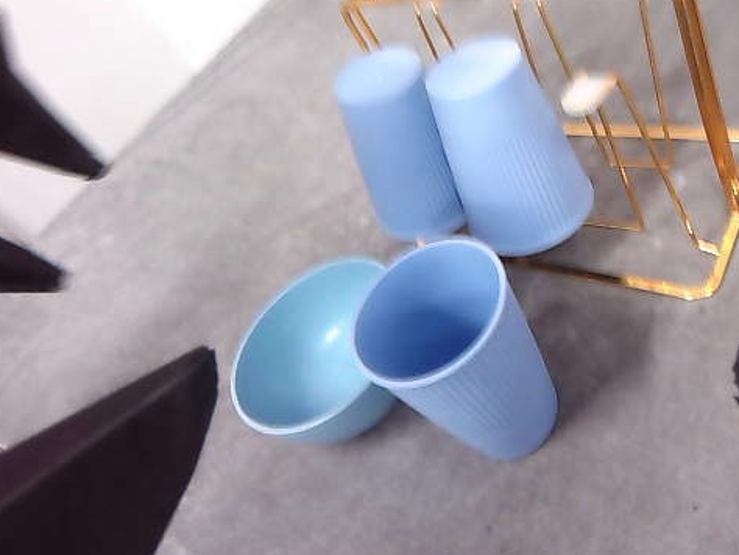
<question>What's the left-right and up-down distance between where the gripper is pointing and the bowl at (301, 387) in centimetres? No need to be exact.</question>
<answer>left: 11 and down: 21</answer>
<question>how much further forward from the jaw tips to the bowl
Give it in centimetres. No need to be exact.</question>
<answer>28</answer>
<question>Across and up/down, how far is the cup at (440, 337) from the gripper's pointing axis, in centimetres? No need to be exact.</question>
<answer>left: 2 and down: 14</answer>
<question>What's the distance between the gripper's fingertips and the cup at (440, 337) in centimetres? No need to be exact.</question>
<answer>26</answer>
